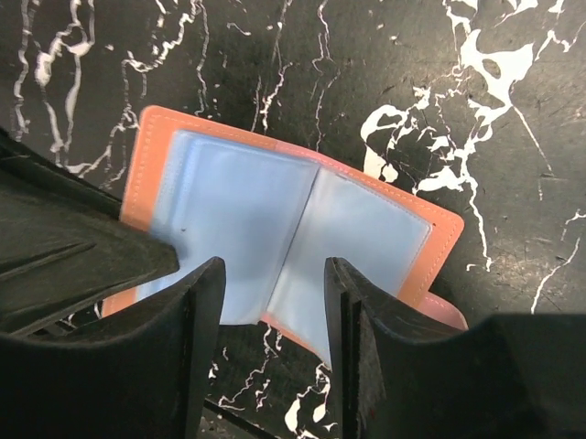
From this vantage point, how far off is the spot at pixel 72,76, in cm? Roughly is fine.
22 centimetres
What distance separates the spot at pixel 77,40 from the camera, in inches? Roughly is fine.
8 inches
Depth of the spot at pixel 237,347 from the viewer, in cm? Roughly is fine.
23 centimetres
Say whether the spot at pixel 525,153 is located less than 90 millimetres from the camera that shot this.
no
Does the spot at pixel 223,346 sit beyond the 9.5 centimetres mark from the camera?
yes
